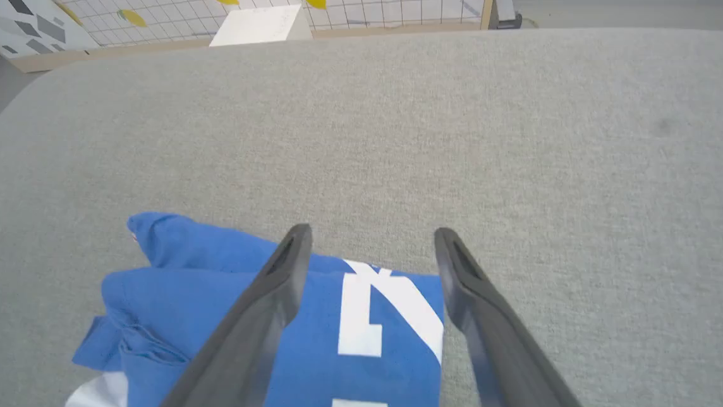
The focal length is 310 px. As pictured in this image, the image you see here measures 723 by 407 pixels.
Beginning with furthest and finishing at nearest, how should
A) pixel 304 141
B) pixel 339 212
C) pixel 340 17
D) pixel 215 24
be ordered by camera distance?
1. pixel 215 24
2. pixel 340 17
3. pixel 304 141
4. pixel 339 212

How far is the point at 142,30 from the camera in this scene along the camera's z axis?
910 millimetres

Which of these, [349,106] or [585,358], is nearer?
[585,358]

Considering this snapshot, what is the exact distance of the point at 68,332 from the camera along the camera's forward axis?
0.225 metres

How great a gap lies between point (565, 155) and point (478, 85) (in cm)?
9.4

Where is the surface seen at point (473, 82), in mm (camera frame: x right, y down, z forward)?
(98, -106, 274)

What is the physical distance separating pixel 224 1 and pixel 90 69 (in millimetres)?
501

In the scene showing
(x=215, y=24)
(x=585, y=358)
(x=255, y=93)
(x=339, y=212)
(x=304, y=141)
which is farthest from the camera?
(x=215, y=24)

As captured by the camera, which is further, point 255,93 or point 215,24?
point 215,24

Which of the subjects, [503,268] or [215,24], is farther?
[215,24]

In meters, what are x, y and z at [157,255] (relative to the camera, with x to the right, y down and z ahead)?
(-0.138, 0.035, 0.208)

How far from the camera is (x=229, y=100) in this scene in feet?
1.033

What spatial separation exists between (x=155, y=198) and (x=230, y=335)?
255 mm

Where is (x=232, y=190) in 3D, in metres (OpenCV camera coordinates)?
(-0.107, -0.011, 0.257)

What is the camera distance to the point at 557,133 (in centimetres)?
23.6

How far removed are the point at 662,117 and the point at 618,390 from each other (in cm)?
20.2

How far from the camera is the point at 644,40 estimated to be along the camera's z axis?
0.275 meters

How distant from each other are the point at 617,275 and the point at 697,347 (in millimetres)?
52

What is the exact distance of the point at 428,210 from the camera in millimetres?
222

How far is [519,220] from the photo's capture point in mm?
208

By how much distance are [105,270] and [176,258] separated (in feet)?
0.305

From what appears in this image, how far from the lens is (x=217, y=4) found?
31.47 inches

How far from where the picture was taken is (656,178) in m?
0.208
